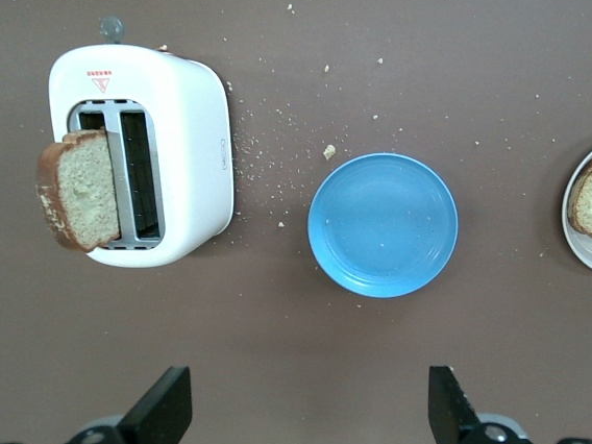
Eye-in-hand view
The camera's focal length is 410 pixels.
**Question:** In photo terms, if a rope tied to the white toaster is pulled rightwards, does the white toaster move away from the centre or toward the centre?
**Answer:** Toward the centre

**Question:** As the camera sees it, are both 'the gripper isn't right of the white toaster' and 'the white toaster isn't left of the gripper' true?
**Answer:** No

